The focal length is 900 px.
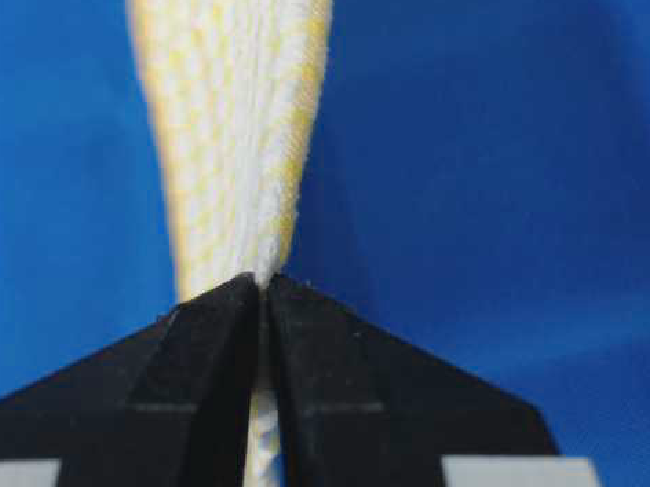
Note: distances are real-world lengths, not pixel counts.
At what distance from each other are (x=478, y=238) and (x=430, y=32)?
0.083 metres

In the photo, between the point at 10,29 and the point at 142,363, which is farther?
the point at 10,29

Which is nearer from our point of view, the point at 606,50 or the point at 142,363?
the point at 142,363

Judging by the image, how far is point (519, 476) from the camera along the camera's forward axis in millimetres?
75

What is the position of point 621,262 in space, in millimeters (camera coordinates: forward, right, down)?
(294, 95, 6)

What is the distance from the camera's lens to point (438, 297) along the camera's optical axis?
0.985ft

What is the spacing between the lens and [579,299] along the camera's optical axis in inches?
11.47

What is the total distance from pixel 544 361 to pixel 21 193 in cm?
20.3

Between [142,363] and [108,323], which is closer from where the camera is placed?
[142,363]

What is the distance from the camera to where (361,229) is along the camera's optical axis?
313 mm

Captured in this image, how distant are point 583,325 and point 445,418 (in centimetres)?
21.6

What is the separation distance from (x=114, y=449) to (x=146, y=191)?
0.261m

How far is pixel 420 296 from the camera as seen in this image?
0.301 m

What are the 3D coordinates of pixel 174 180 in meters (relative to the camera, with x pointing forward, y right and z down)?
(0.321, -0.054, -0.023)

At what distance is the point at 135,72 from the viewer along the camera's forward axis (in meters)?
0.349

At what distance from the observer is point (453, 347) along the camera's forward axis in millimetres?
293

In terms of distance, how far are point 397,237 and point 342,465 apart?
23.5 cm

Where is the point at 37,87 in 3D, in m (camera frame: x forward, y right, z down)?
(0.357, -0.116, -0.063)

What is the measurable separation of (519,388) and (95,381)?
21.0 centimetres

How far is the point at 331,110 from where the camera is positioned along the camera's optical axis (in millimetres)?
331

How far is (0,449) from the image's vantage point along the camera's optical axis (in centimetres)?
7.6
